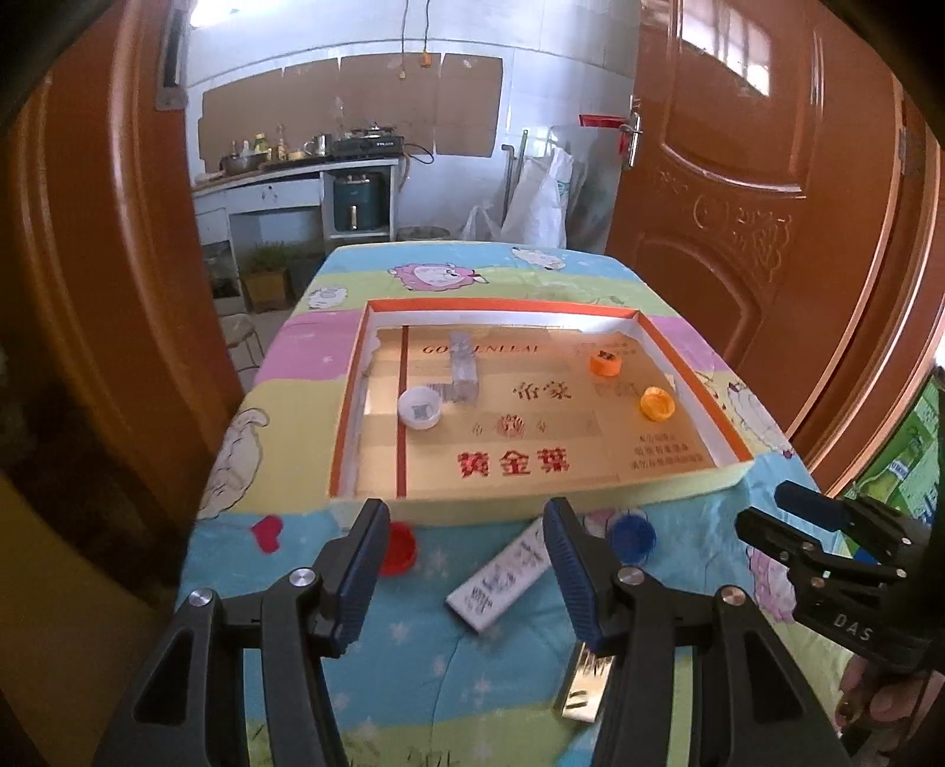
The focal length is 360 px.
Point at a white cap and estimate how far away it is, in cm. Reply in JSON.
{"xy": [420, 407], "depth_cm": 24.8}
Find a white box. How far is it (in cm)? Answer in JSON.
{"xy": [502, 576], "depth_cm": 17.4}
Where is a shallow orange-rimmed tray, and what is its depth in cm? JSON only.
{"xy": [502, 304], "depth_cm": 35.2}
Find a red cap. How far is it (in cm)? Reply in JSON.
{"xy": [397, 549], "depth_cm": 18.3}
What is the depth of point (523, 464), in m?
0.238
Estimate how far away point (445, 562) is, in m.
0.187
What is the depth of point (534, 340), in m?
0.352
